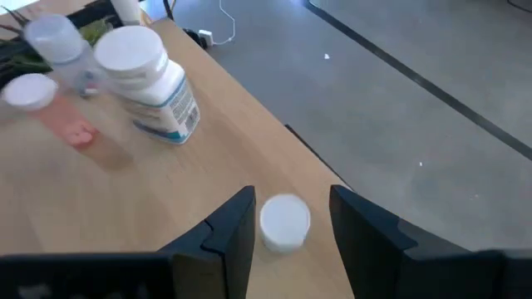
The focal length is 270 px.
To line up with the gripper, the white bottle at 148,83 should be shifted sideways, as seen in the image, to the right.
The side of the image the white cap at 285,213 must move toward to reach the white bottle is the left.
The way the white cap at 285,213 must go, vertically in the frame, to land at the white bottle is up.
